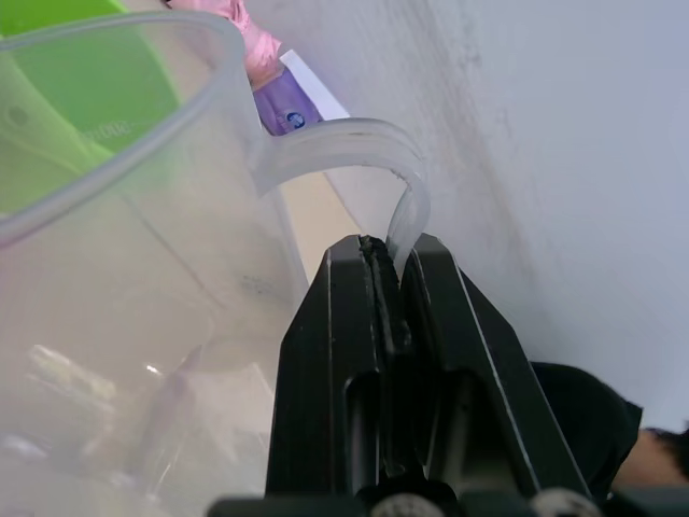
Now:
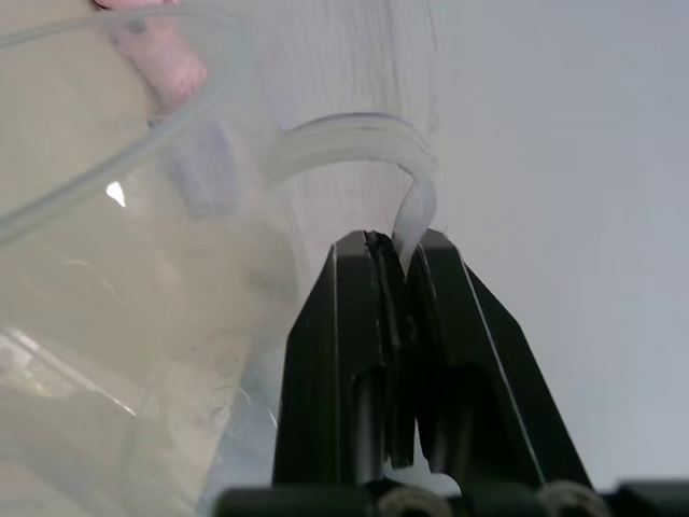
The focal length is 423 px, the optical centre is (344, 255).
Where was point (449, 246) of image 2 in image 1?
on the gripper
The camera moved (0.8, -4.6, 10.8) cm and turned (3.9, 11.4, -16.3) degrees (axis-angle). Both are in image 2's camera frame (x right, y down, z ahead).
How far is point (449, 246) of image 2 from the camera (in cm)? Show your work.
Match in image 1: it moves with the camera, so can't triangulate
Depth ≈ 7.5 cm
